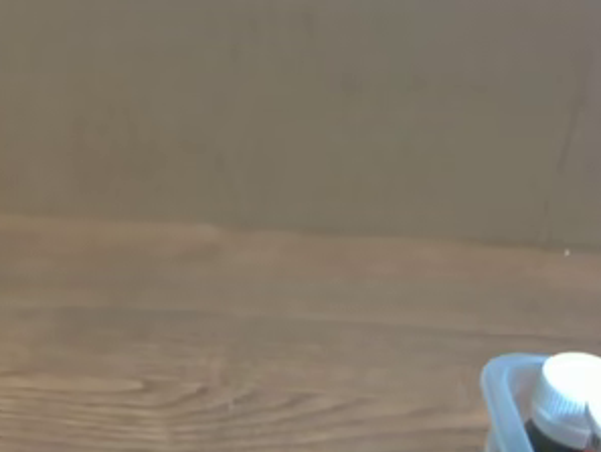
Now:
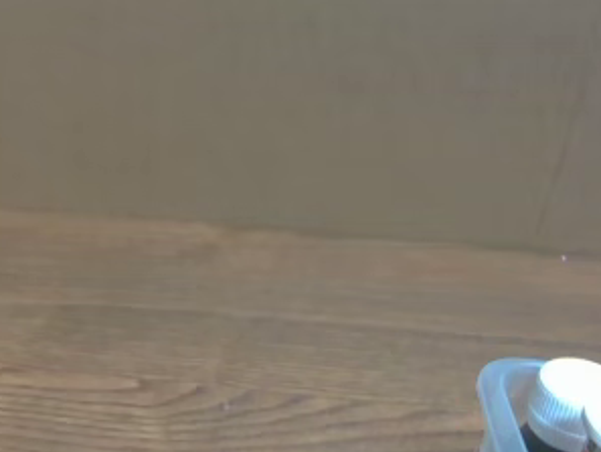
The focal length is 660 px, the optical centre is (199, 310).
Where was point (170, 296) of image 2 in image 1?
[174, 297]
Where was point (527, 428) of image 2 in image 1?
[531, 424]
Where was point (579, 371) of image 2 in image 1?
[583, 366]
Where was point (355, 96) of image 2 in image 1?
[355, 94]
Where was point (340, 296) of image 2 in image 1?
[344, 295]
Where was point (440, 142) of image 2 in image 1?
[441, 139]
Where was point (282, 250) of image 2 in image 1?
[284, 249]
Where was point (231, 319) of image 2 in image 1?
[234, 319]
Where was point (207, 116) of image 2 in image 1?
[207, 117]
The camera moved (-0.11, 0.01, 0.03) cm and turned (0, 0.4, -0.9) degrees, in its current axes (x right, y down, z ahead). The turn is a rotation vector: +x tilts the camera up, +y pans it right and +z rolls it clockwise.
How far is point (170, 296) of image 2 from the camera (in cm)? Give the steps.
In image 1: (174, 297)
Lens distortion: small
Corrected for the turn = (174, 297) rotated by (0, -0.4, 0.9) degrees = (170, 297)
Shift in y = 297 − 296 = 1 px, too small to triangulate
Depth ≈ 49.8 cm
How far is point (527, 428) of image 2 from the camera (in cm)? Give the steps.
In image 1: (531, 424)
Lens distortion: small
Corrected for the turn = (531, 424) rotated by (0, -0.4, 0.9) degrees = (523, 429)
Shift in x = 523 − 527 = -4 px, too small to triangulate
Depth ≈ 22.9 cm
